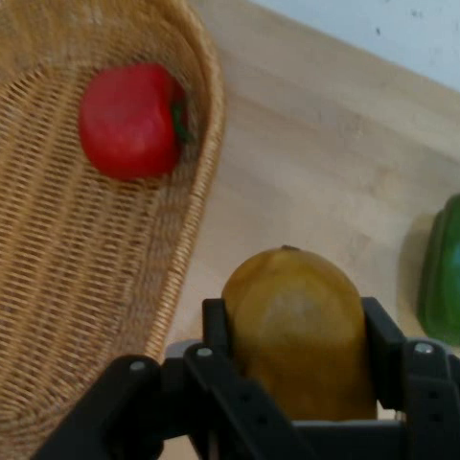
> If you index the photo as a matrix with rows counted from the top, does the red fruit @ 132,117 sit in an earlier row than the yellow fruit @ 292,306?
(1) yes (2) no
(1)
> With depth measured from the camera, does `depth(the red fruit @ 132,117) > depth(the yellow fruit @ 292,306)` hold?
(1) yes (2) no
(1)
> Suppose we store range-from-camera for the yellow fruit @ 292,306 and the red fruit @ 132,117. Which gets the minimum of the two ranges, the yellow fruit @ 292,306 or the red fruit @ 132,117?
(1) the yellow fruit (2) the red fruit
(1)
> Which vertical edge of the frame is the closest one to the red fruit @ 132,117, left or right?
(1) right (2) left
(2)
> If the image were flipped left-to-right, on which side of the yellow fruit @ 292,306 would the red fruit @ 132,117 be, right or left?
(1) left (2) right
(2)
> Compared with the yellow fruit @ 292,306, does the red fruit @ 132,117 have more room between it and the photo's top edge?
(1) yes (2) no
(2)
